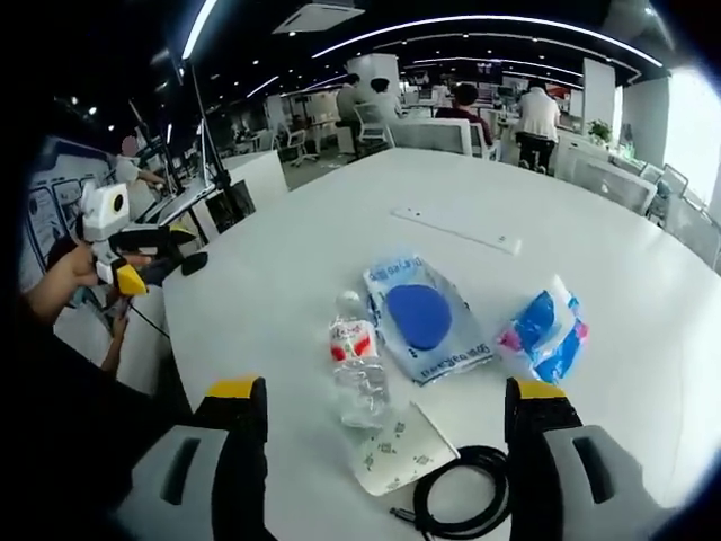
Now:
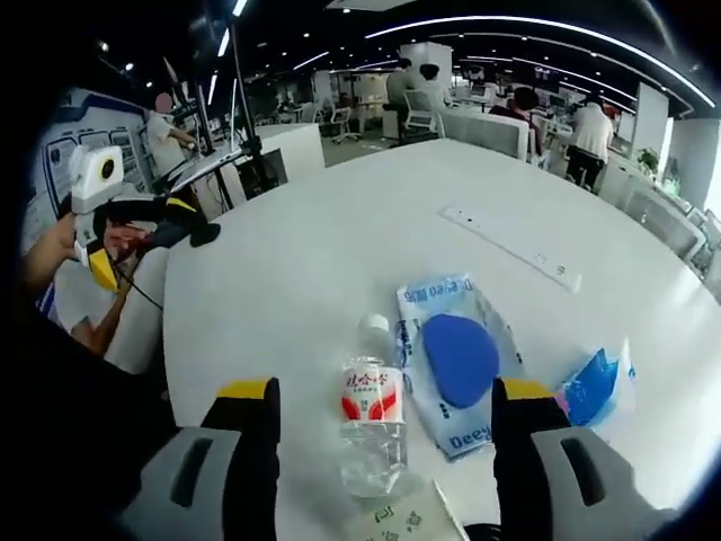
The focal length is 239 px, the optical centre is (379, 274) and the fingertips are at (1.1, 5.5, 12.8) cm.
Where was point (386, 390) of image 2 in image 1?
[362, 335]
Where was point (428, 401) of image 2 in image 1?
[399, 348]
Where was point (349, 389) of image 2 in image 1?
[335, 340]
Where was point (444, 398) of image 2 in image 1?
[411, 344]
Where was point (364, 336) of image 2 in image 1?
[341, 308]
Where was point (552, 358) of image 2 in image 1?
[498, 304]
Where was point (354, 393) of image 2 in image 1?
[339, 341]
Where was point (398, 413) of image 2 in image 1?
[373, 349]
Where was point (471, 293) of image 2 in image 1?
[421, 267]
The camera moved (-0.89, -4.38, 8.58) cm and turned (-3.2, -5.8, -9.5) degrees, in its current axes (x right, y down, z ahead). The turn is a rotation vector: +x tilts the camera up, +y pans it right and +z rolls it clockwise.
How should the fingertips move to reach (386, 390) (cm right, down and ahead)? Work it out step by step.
Same point in image 1: (362, 335)
Lens distortion: too large to triangulate
Depth ≈ 17.7 cm
Right of the camera ≈ 0.6 cm
Down from the camera ≈ 9.4 cm
Offset = (right, down, depth) − fingertips = (0.6, 9.4, 17.7) − (1.1, 5.5, 12.8) = (-0.5, 3.9, 4.9) cm
Is that point where the fingertips would close? no
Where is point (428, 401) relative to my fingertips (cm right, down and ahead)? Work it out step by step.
Same point in image 1: (399, 348)
Lens distortion: too large to triangulate
Depth ≈ 21.0 cm
Right of the camera ≈ 4.8 cm
Down from the camera ≈ 12.7 cm
Offset = (right, down, depth) − fingertips = (4.8, 12.7, 21.0) − (1.1, 5.5, 12.8) = (3.7, 7.2, 8.2) cm
Is that point where the fingertips would close? no
